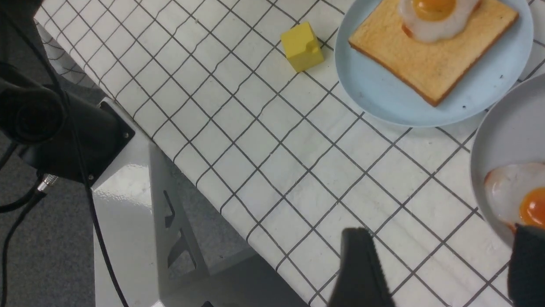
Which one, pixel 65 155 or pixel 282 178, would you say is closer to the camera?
pixel 282 178

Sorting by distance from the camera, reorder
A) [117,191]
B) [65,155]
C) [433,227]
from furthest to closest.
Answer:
[117,191]
[65,155]
[433,227]

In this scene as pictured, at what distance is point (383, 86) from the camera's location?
420mm

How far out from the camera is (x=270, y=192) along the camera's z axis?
436 millimetres

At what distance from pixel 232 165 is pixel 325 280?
169mm

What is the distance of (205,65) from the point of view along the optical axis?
20.68 inches

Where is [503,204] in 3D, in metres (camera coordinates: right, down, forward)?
(0.201, 0.044, 0.341)

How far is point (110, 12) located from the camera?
630mm

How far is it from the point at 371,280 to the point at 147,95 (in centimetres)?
51.7

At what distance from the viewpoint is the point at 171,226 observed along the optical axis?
55.9 cm

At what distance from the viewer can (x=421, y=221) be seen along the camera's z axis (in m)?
0.368

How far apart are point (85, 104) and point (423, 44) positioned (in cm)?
39.7

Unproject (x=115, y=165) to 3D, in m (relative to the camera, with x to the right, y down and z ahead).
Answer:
(-0.206, 0.015, 0.529)

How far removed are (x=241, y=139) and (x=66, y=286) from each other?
131.8 centimetres

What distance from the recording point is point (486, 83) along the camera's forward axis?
0.381 metres

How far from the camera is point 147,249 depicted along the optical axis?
20.43 inches

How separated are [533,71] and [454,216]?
0.156 meters

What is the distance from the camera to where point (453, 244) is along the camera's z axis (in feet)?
1.155

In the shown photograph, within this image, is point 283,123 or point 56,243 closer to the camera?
point 283,123

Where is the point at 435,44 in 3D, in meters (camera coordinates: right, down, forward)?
(0.160, -0.106, 0.389)

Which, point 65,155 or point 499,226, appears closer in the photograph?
point 499,226

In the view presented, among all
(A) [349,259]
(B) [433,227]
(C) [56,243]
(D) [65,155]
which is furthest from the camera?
(C) [56,243]

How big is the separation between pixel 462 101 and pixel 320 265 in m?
0.212
